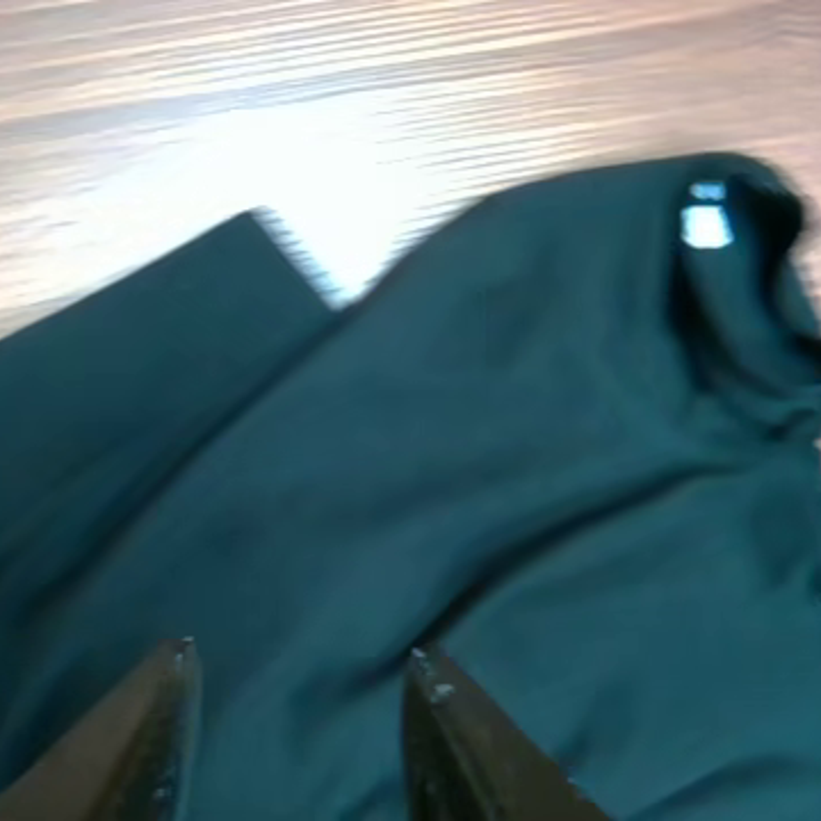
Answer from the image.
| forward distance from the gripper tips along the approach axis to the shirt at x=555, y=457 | 20.5 cm. |
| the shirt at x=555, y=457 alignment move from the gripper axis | 10.7 cm to the right, 8.4 cm down. |
